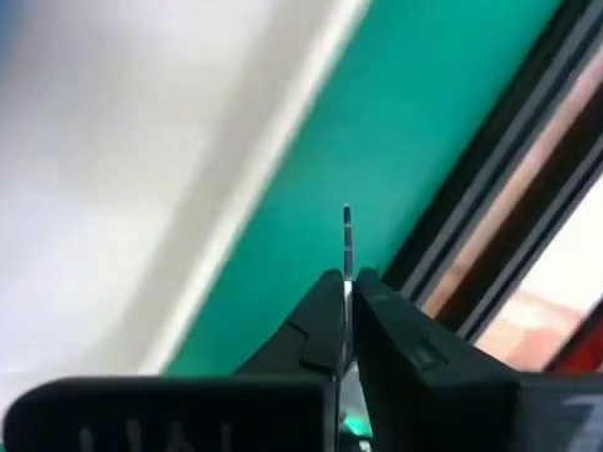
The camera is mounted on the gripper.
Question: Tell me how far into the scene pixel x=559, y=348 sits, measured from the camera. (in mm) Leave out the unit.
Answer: 298

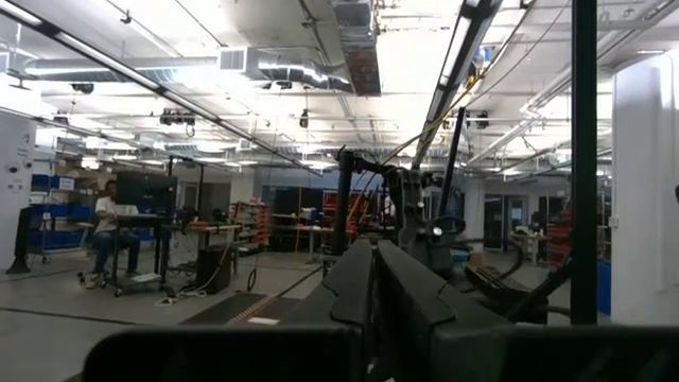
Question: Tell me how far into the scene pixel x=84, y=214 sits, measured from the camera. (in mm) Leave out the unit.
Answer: 5885

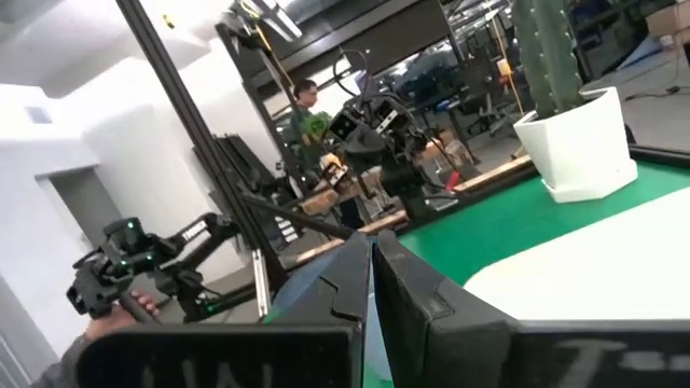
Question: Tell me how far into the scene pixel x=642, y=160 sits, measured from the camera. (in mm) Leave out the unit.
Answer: 551

